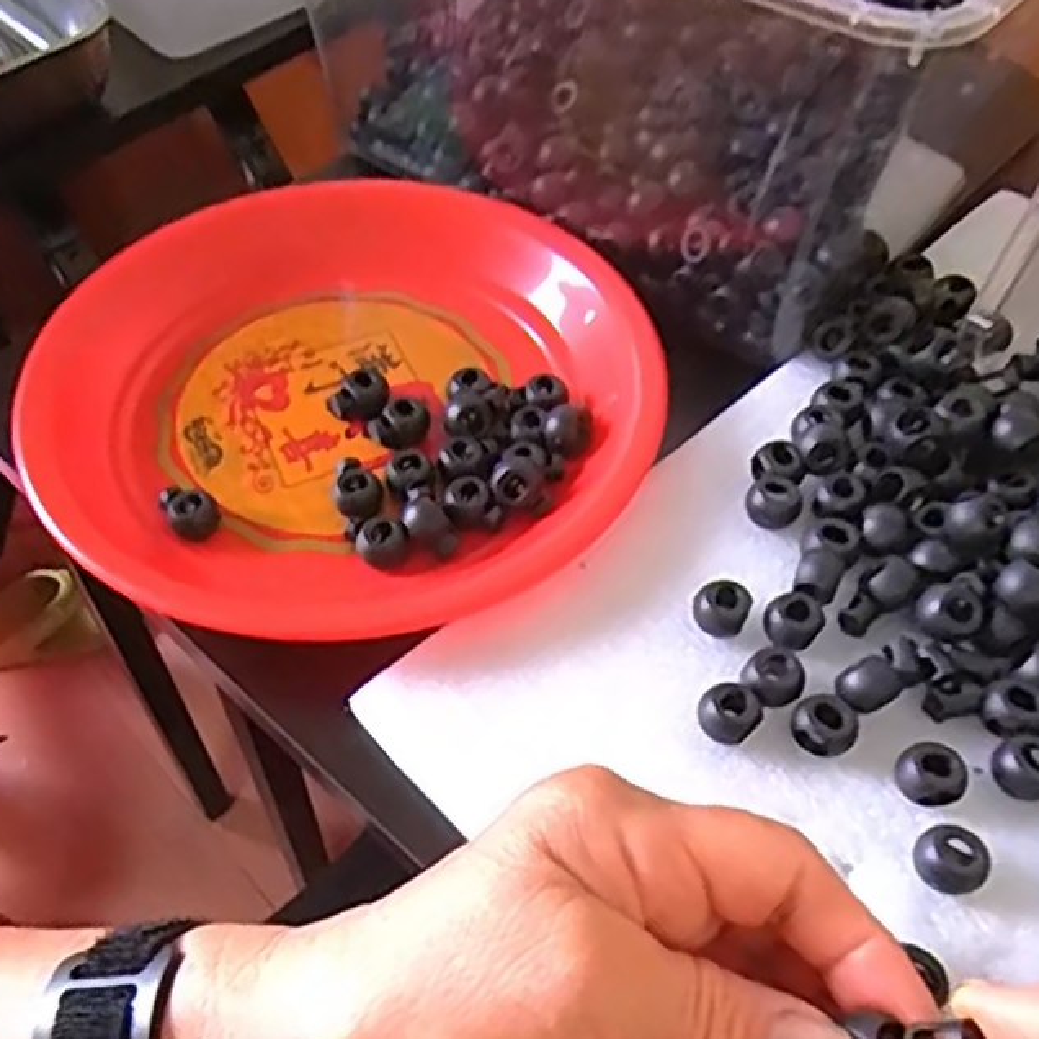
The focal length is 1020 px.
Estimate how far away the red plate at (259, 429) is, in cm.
38.1
